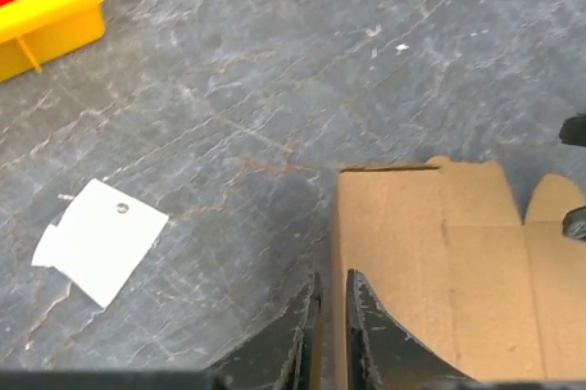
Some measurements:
The real-world width of the white paper scrap is close to 5.1 centimetres.
From where the picture was taken, the cardboard is about 34.0 centimetres away.
